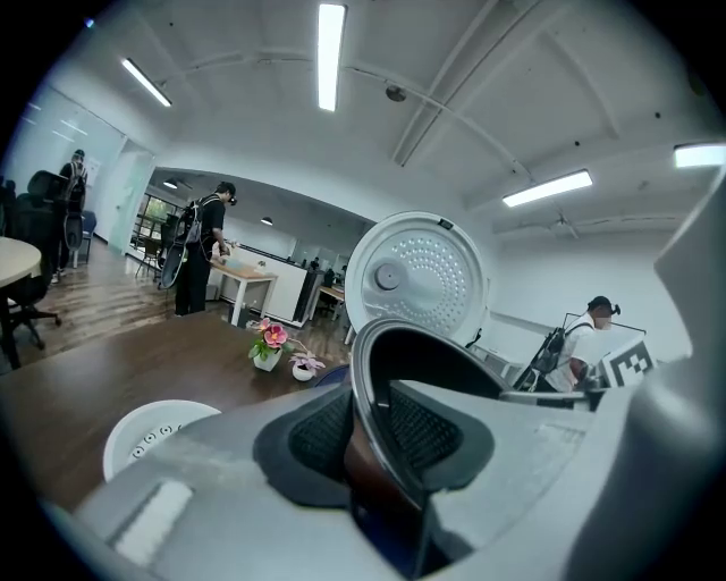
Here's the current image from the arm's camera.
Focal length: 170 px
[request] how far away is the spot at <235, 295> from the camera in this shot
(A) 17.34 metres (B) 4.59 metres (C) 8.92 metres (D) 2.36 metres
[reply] (D)
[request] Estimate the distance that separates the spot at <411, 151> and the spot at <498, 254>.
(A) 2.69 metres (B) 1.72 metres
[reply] (A)
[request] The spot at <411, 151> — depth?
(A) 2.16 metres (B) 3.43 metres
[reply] (A)
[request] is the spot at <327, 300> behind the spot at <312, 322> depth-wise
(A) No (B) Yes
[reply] (B)
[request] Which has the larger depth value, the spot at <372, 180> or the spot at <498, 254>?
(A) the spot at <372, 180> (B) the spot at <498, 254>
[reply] (B)
